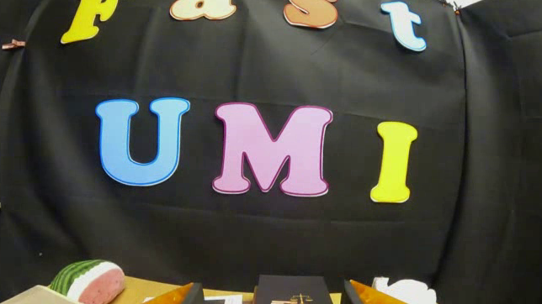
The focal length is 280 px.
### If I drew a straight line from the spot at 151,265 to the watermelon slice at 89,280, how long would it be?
34.4 centimeters

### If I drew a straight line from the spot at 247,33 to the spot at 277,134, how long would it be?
42.7 centimeters

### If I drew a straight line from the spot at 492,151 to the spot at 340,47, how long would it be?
75.3 centimeters

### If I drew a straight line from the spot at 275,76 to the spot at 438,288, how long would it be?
117.4 centimeters

